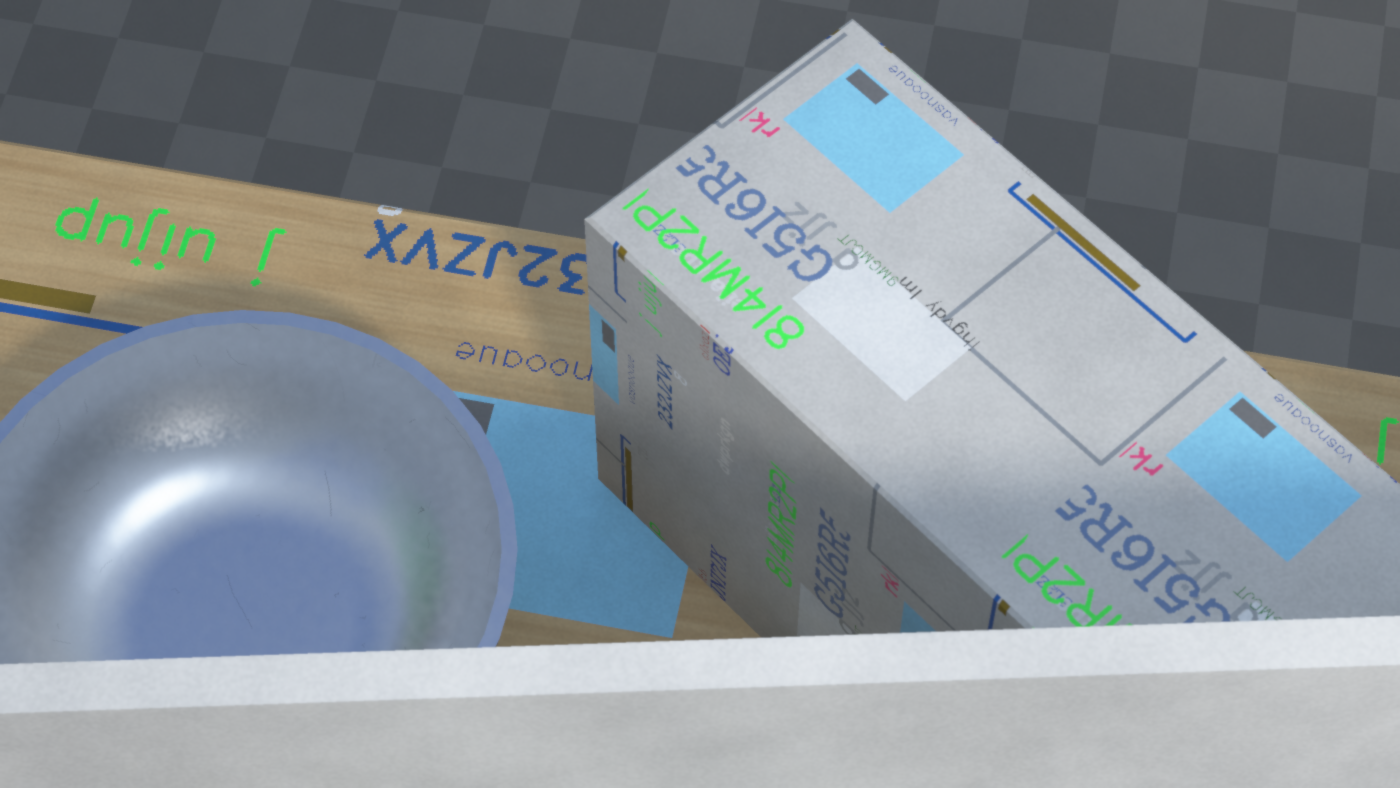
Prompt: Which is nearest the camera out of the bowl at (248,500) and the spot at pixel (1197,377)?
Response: The spot at pixel (1197,377).

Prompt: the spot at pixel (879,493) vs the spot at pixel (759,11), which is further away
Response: The spot at pixel (759,11).

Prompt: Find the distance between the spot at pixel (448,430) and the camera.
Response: 0.607 m.

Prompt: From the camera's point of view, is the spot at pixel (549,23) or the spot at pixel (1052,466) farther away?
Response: The spot at pixel (549,23).

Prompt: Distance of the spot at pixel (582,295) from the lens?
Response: 0.654 m.

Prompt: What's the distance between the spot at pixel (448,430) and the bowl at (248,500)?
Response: 0.047 m.

